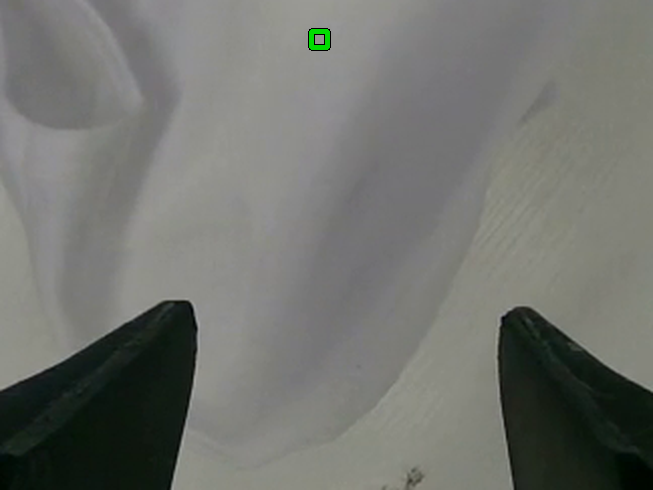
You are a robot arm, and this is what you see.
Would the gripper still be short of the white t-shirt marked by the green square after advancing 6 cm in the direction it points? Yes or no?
Yes
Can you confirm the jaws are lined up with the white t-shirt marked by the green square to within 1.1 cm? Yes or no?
No
